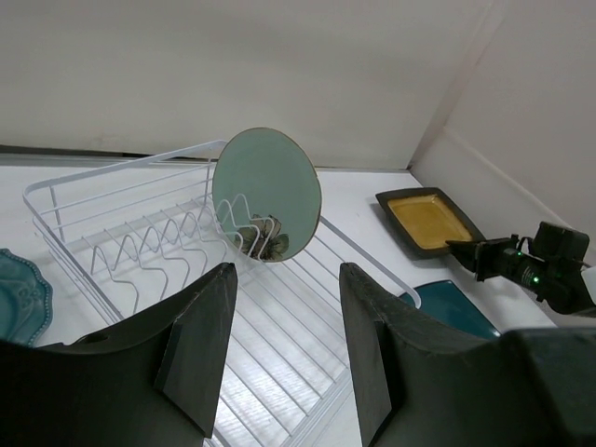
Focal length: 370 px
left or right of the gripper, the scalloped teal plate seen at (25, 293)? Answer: Left.
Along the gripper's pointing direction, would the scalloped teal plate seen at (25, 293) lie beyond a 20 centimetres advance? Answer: Nope.
